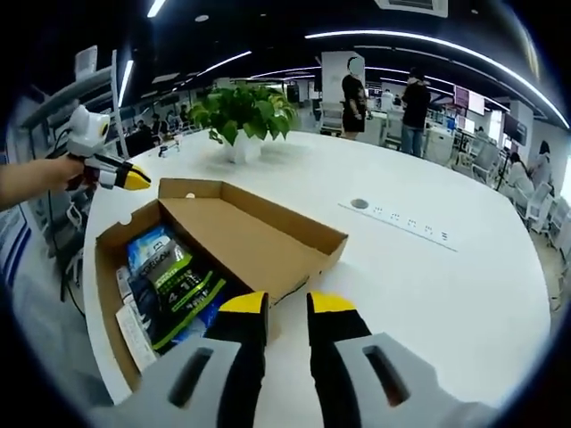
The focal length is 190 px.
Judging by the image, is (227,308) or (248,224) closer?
(227,308)

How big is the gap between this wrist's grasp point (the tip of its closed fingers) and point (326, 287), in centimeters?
13.0

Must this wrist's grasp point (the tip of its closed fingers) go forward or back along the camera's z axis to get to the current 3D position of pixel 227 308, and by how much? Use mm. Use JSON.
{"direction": "back", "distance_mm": 45}

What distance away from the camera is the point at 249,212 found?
1.180ft

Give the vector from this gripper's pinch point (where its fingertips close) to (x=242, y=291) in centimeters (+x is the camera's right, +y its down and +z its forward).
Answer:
(-5.2, 2.0, 3.4)

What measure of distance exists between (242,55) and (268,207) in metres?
5.974

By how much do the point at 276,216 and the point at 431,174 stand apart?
631 millimetres

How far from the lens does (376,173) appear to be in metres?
0.542

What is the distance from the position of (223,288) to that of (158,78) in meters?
6.743

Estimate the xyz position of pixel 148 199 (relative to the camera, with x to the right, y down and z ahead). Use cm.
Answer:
(-44.0, -3.7, 48.5)

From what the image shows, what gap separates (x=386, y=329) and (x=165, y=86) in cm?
729.2

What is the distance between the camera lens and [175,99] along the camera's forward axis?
4739 mm

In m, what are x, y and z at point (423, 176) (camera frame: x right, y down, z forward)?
(0.489, -0.124, 0.533)

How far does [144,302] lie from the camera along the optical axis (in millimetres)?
164

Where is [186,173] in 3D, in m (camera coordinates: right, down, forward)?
(-0.371, -0.141, 0.626)

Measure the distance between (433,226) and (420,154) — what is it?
246.3 cm

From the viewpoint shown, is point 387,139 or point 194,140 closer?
point 194,140

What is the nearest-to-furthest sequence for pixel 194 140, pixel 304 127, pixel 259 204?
pixel 259 204
pixel 194 140
pixel 304 127

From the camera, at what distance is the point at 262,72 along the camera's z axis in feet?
16.346

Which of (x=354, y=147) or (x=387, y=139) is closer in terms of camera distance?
(x=354, y=147)

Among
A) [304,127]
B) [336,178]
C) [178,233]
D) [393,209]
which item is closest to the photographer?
[178,233]

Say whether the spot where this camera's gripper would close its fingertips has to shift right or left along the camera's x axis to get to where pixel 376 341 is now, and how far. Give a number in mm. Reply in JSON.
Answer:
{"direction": "right", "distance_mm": 23}

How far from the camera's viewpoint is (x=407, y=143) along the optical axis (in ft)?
6.645

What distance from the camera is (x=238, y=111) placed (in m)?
0.515

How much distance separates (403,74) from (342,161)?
5876 millimetres

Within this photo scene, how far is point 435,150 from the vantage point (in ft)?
6.467

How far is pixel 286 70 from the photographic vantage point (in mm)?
4846
